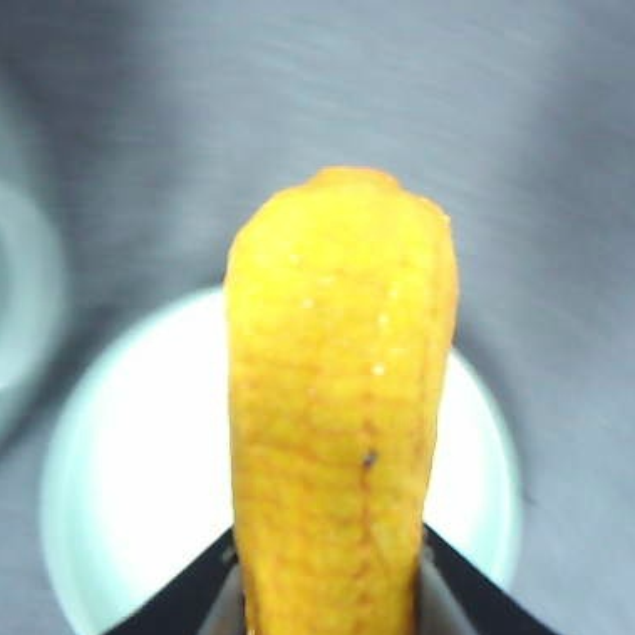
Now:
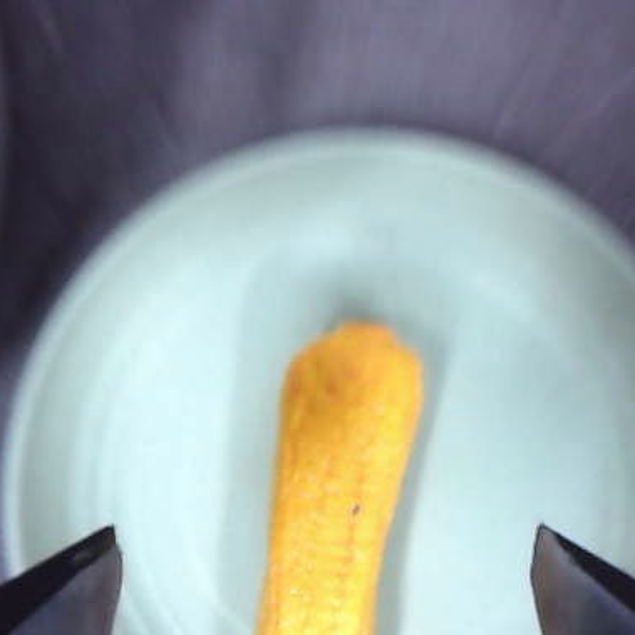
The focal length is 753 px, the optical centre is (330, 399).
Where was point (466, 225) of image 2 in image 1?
hidden
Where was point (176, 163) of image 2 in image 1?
[169, 277]
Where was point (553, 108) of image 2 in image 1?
hidden
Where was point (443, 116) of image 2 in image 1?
hidden
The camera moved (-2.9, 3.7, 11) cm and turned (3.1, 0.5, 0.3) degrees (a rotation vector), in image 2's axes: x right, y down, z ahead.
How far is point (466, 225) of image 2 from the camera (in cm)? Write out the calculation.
In image 1: hidden, so can't triangulate
Depth: about 22.3 cm
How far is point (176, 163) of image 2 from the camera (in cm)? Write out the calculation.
In image 1: (169, 277)
Lens distortion: small
With the camera's turn undone = (169, 277) rotated by (-3.1, -0.5, -0.3) degrees = (163, 319)
Disparity in y = 319 - 163 = 156 px
Pixels from centre = 319 - 399 = -80 px
Depth = (focal length * move down - pixels from centre * move ahead) / disparity = (753 * 3.7 - (-80) * 11) / 156 = (2786.1 - (-880)) / 156 = 3666.1 / 156 = 23.5 cm
